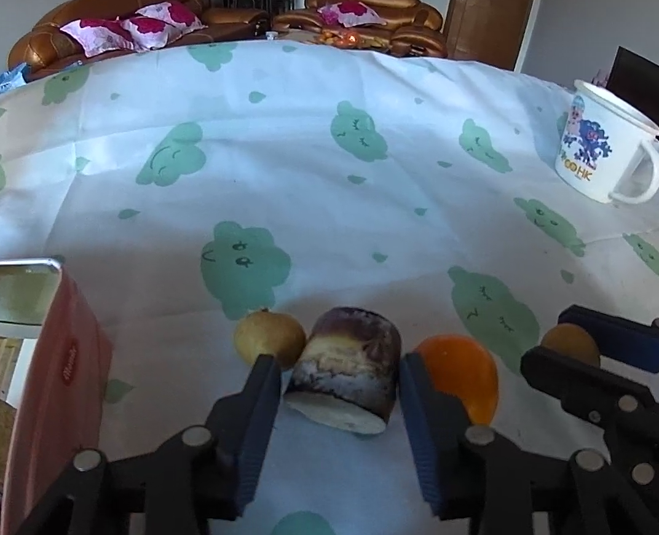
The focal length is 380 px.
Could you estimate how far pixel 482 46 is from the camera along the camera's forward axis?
337.1cm

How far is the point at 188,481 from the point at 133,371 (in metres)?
0.091

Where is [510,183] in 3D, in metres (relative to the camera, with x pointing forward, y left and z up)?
(0.280, -0.149, 0.070)

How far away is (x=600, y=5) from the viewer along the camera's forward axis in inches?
68.41

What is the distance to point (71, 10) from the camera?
5.171 feet

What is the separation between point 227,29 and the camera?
245.5cm

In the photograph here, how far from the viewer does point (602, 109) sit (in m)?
0.243

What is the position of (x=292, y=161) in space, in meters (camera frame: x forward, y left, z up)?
(0.255, 0.026, 0.074)

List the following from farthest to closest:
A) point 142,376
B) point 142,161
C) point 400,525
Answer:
point 142,161 → point 142,376 → point 400,525

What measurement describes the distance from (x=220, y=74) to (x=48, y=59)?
219.6 centimetres

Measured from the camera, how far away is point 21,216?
187mm

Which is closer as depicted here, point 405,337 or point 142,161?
point 405,337

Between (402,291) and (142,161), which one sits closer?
(402,291)

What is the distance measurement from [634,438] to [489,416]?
0.179 ft

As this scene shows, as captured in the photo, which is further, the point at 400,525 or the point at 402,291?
the point at 402,291

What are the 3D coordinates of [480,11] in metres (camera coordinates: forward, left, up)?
(3.102, -1.593, 2.757)

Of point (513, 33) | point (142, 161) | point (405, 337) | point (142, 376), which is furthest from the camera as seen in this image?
point (513, 33)

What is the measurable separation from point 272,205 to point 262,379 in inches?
5.40

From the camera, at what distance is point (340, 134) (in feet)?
0.955

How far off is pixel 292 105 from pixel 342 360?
0.788 feet

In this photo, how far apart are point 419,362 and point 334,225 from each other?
0.391 feet

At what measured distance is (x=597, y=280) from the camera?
20.6cm

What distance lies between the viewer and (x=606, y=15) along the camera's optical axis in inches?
66.60
